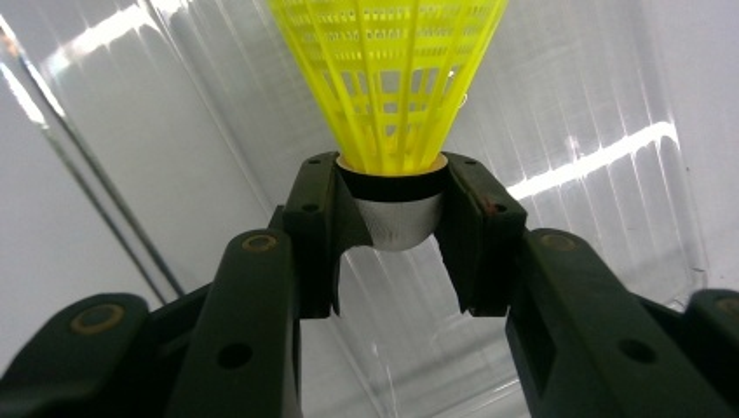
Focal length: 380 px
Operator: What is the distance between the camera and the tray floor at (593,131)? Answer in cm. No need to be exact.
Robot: 14 centimeters.
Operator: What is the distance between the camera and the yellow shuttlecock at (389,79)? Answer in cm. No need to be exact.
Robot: 8 centimeters.
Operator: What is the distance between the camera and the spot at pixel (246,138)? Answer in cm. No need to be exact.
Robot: 13 centimeters.
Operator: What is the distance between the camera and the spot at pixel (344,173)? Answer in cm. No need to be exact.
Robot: 9 centimeters.
